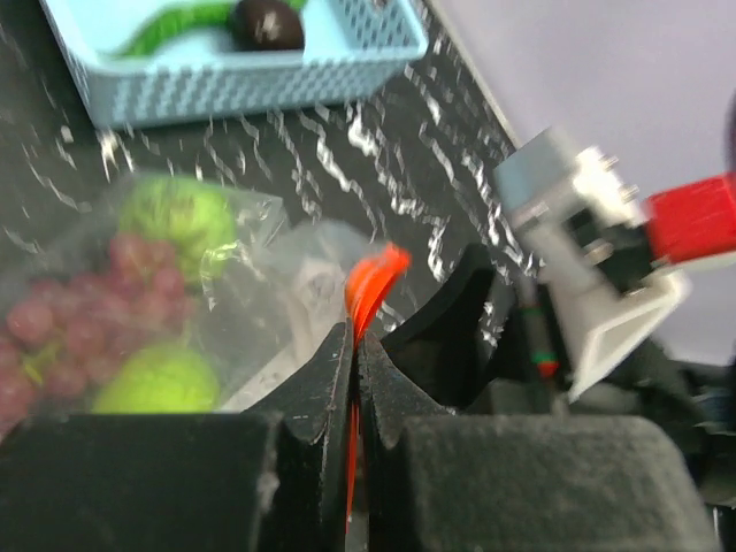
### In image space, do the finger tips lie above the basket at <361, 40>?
Nope.

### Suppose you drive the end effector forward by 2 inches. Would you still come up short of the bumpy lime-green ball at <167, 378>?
Nope

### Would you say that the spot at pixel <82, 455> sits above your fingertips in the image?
Nope.

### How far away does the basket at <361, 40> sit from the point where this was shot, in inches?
Estimated at 17.9 inches.

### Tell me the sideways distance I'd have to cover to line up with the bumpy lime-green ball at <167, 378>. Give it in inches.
Just about 4.3 inches to the left.

